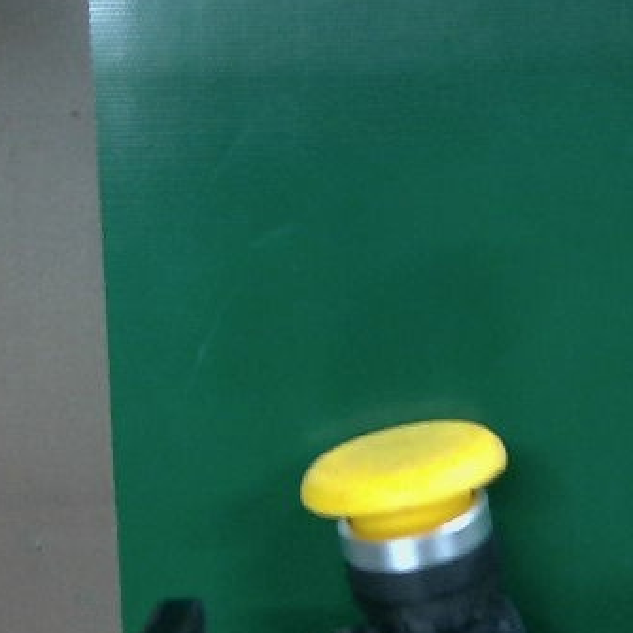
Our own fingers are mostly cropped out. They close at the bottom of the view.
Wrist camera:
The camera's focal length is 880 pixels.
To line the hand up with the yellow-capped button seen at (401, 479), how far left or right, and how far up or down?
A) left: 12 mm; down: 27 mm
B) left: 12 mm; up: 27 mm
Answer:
B
